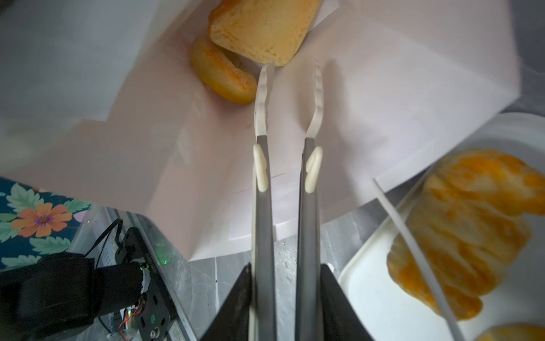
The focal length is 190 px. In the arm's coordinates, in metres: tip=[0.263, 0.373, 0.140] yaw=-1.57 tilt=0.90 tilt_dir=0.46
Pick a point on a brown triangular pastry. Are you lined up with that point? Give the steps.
Brown triangular pastry: pixel (259, 26)
Going straight down, the gripper lands at: (282, 273)
Offset right in the image: about -0.032 m
Offset up in the image: about 0.189 m
Image right, in the arm's axes = (cos(yaw), sin(yaw)) = (cos(-1.57), sin(-1.57)) = (0.001, -1.000)
Image up, in the arm's axes = (-sin(yaw), cos(yaw)) = (1.000, 0.001)
Move = offset right * image right + offset up * image up = -0.032 * (0.001, -1.000) + 0.189 * (1.000, 0.001) = (0.189, 0.032) m
Goal = tip + move = (0.263, 0.373) + (0.189, 0.032) = (0.452, 0.405) m
Distance to move = sqrt(0.189^2 + 0.032^2) = 0.192 m
Lined up (within 0.02 m)? 0.192 >= 0.02, so no
